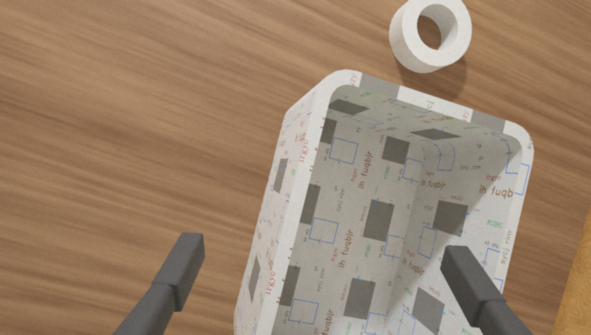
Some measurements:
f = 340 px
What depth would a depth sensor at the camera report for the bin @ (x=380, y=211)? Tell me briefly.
24.4 centimetres, roughly.

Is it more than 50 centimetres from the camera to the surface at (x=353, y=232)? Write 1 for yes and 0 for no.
0

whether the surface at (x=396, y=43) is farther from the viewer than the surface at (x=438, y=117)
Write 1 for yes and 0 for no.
1

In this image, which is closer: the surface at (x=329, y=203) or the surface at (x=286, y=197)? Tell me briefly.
It's the surface at (x=286, y=197).

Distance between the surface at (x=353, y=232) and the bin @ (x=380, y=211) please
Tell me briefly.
Roughly 2.5 centimetres.

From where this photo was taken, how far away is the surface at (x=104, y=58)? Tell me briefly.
Estimated at 21.0 centimetres.

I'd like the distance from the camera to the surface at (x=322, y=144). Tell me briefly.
Around 23.5 centimetres.

